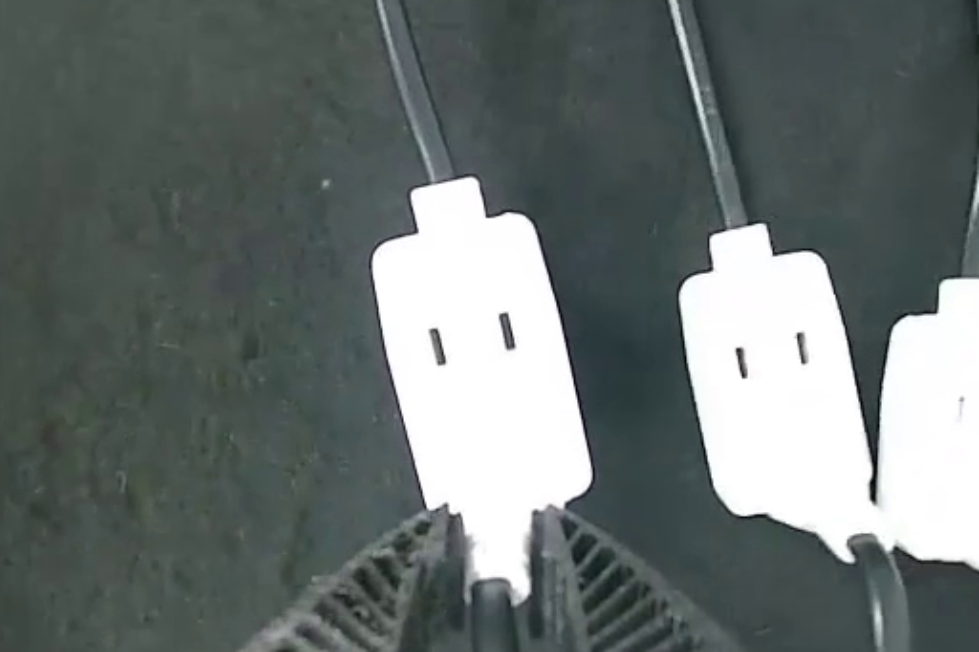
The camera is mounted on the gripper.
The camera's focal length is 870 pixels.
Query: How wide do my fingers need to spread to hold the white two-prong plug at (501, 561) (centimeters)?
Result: 3 centimeters or so.
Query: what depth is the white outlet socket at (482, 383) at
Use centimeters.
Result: 14 centimeters or so.
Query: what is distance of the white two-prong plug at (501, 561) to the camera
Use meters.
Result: The camera is 0.13 meters from the white two-prong plug at (501, 561).
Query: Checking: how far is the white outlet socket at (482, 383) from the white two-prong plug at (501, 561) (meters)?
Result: It's about 0.03 meters.
